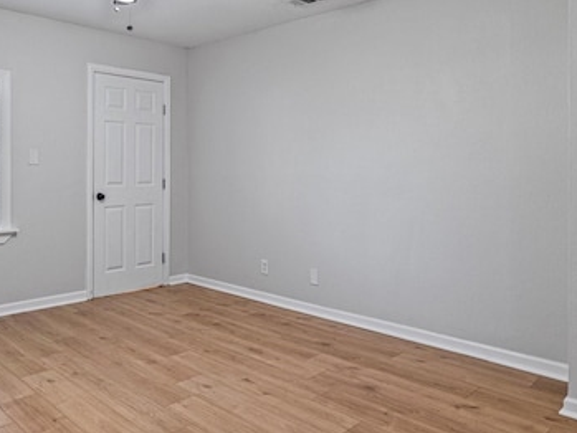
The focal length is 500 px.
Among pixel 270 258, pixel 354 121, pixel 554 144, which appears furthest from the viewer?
pixel 270 258

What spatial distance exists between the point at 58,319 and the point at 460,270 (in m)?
3.15

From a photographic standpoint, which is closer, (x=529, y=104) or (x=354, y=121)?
(x=529, y=104)

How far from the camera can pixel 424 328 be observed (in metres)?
3.81

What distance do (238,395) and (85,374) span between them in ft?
3.23

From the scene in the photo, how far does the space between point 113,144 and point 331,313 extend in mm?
2631

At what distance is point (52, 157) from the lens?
431 centimetres

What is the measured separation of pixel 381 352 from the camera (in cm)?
359

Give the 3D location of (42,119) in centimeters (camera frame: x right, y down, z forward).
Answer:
(-222, -87, 421)

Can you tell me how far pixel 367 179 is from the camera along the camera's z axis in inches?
159

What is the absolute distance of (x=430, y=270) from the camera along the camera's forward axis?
374cm

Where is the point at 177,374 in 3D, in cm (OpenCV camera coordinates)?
(-69, 96, 312)

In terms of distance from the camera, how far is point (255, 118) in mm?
4812

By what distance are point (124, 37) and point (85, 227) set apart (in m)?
1.94

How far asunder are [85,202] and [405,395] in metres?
3.26

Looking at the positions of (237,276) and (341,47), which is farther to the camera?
(237,276)

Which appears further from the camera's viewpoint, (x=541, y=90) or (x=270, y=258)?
(x=270, y=258)

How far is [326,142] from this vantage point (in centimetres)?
427

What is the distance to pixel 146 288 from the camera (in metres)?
5.15

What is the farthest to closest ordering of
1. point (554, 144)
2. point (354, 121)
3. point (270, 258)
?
point (270, 258) > point (354, 121) > point (554, 144)

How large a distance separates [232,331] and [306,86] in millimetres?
2170

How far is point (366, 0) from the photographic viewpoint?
3863 mm

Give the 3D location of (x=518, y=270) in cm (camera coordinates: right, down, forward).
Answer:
(144, 32, 336)
